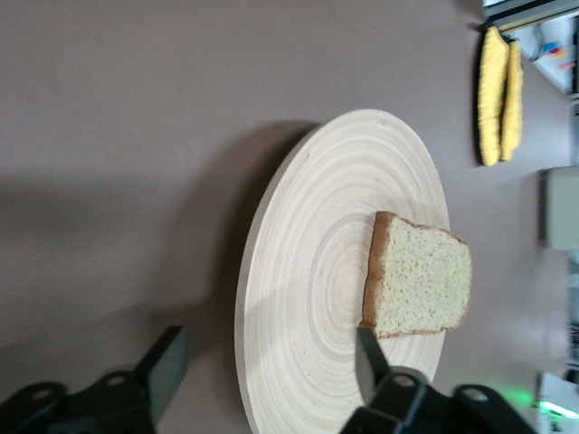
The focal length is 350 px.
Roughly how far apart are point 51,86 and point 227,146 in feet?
0.331

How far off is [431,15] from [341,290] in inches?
15.54

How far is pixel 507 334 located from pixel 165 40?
2.843 feet

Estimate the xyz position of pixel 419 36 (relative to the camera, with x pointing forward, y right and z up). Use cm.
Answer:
(43.7, 15.9, 23.2)

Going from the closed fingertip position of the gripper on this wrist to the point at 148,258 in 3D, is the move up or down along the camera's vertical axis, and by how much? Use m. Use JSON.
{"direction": "up", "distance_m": 0.041}

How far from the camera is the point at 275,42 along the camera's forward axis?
10.36 inches

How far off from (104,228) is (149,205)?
2.7 centimetres

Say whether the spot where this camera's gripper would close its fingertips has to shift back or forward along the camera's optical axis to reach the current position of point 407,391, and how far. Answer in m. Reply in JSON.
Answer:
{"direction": "back", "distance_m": 0.059}

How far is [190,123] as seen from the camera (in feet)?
0.701

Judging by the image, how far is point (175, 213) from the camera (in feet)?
0.682

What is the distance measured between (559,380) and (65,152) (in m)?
1.408

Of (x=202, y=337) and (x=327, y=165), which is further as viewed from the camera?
(x=327, y=165)

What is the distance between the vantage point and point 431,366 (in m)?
0.385

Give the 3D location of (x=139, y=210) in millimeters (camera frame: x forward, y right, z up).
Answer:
(193, -84, 6)

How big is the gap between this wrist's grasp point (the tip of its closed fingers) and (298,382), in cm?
11.0

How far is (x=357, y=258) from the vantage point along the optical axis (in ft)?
1.059

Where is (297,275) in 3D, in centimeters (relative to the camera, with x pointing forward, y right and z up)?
(25.7, 0.3, -4.0)

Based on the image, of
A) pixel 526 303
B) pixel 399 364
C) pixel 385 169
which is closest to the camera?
pixel 385 169

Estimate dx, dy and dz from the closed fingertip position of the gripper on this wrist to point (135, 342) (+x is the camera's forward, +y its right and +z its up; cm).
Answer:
(2.8, -7.6, -0.5)

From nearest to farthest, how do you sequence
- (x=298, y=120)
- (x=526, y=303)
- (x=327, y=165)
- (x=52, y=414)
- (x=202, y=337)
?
1. (x=52, y=414)
2. (x=202, y=337)
3. (x=327, y=165)
4. (x=298, y=120)
5. (x=526, y=303)

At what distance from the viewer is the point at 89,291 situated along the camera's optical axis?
0.175 meters

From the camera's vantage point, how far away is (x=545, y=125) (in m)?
1.073

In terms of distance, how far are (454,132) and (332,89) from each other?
11.78 inches

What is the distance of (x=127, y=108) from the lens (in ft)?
0.613

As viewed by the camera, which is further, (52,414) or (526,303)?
(526,303)

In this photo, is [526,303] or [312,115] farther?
[526,303]

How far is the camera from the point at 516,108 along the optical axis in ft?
2.213
